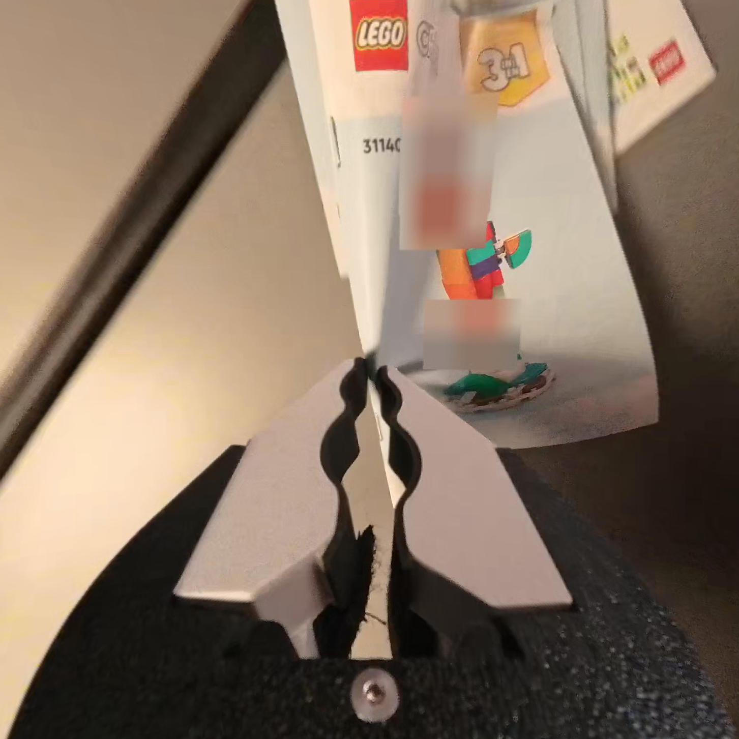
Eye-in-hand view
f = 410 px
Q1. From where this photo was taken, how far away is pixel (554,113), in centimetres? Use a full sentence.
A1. The estimated depth of pixel (554,113) from the camera is 18 centimetres.

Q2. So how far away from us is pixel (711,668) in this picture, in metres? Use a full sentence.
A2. Pixel (711,668) has a depth from the camera of 0.22 metres.

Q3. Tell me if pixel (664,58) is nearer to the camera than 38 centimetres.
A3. yes

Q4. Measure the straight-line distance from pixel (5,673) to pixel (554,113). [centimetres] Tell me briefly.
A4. Straight-line distance, pixel (5,673) to pixel (554,113): 35 centimetres.

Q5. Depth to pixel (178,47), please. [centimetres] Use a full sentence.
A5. Pixel (178,47) lies at roughly 17 centimetres from the camera.

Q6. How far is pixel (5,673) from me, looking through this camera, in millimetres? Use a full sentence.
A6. Looking through the camera, pixel (5,673) is about 178 millimetres away.

